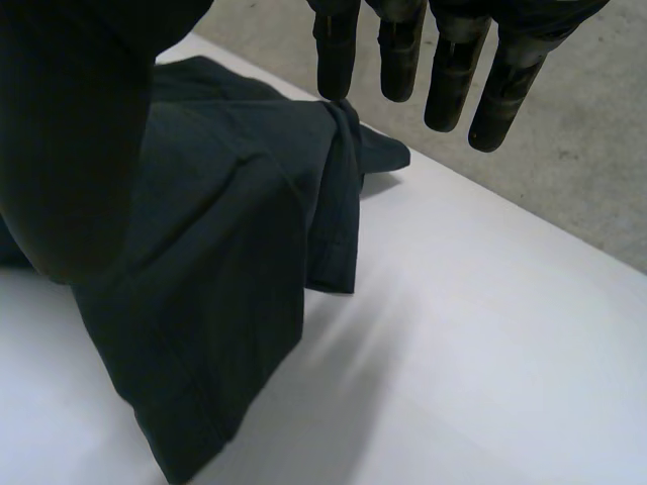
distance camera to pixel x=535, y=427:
35.4 cm
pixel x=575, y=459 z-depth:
34.7 cm
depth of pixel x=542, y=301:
49.2 cm
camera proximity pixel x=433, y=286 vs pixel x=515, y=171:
pixel x=433, y=286
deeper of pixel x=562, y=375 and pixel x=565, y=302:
pixel x=565, y=302
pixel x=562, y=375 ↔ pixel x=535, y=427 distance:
8.7 cm
